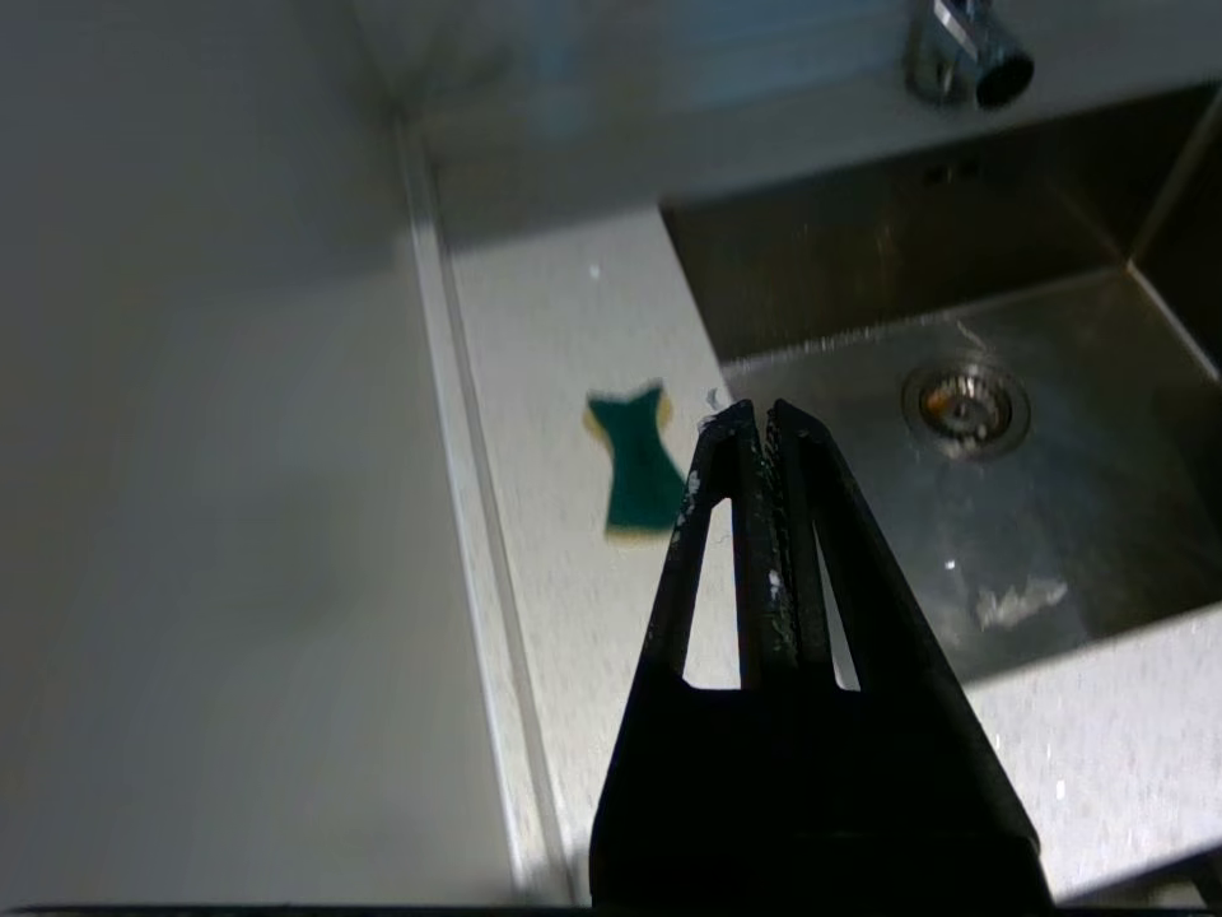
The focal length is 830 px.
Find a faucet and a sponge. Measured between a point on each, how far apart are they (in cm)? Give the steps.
Faucet: pixel (970, 61), depth ≈ 60.6 cm
Sponge: pixel (647, 482), depth ≈ 48.3 cm
Offset in the image plane ≈ 38.8 cm
Depth offset = 60.6 − 48.3 = 12.3 cm
Straight-line distance = √(offset in the image plane² + depth offset²) = √(38.8² + 12.3²) = 40.7 cm
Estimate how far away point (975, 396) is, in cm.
76.1
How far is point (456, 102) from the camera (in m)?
0.59
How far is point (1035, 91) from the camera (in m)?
0.67
